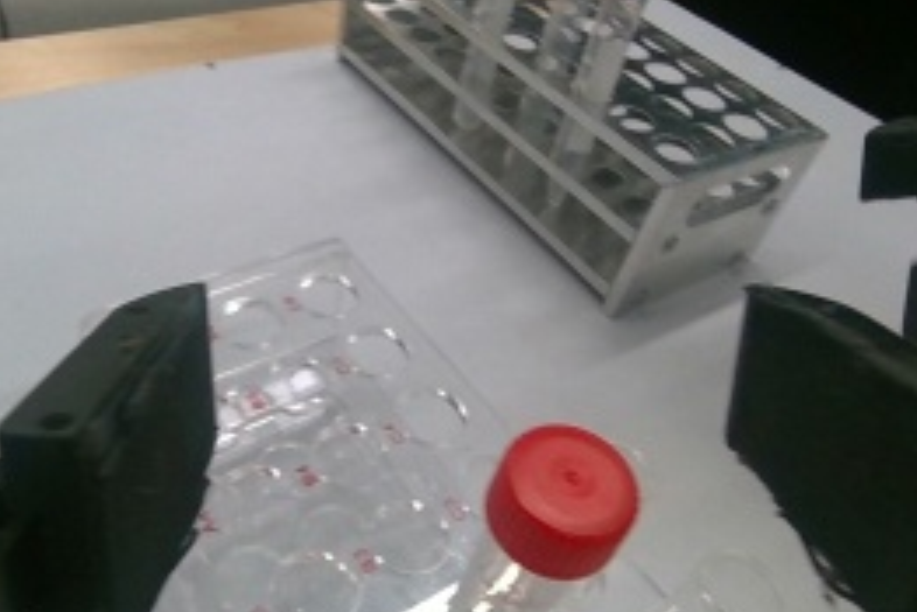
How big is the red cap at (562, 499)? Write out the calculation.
True span ≈ 2.2 cm
Edge pixels: (528, 568), (593, 437)
Apparent span = √((593 − 528)² + (568 − 437)²) = 146 px
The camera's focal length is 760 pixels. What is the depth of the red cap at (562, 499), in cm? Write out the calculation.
Distance = focal length × true span / apparent span = 760 × 2.2 / 146 = 11.5 cm
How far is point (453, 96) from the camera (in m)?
0.405
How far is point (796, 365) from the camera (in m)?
0.090
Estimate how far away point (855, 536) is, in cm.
8.1
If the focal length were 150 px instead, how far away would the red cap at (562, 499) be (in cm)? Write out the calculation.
Distance = focal length × true span / apparent span = 150 × 2.2 / 146 = 2.3 cm
